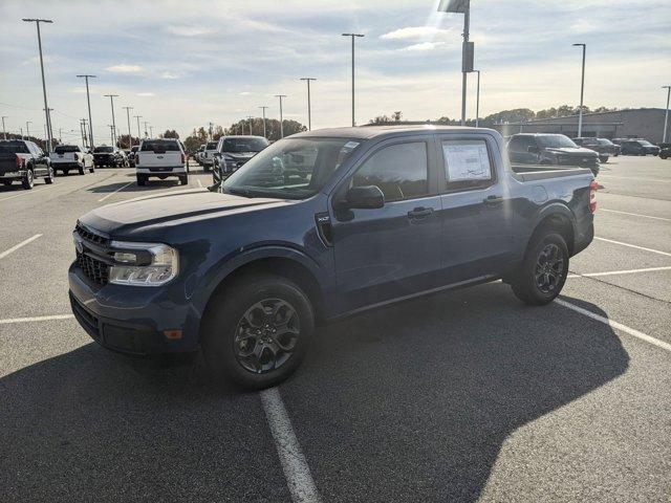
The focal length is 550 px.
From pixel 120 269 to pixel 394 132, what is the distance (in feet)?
7.66

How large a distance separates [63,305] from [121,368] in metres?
2.01

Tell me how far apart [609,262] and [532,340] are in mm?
3674

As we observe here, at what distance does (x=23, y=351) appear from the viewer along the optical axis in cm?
444

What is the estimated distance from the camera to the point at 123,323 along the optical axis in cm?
334

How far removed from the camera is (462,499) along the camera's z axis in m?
2.62

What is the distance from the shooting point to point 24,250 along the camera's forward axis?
8.51m

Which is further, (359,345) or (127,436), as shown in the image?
(359,345)

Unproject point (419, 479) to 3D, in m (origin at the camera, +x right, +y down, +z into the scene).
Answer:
(0.43, 1.16, 2.77)

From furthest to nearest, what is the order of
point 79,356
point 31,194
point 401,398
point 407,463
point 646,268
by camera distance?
point 31,194 > point 646,268 > point 79,356 > point 401,398 > point 407,463

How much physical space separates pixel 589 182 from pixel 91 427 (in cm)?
538

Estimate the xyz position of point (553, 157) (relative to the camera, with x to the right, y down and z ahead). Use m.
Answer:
(8.27, -3.57, 20.75)

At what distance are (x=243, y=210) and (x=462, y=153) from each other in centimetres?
219

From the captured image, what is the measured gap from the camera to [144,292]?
3.32 metres

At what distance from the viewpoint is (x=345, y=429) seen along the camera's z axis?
128 inches

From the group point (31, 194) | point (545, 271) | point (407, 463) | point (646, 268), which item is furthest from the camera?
point (31, 194)

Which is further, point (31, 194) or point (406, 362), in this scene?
point (31, 194)

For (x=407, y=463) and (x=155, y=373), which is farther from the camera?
(x=155, y=373)

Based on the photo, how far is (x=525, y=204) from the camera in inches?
208

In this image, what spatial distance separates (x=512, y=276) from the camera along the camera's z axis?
5.46 meters

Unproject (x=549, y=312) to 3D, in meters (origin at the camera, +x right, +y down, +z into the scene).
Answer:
(2.14, 0.61, 5.45)

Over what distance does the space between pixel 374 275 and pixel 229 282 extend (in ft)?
3.81

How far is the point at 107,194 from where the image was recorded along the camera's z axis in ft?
59.7
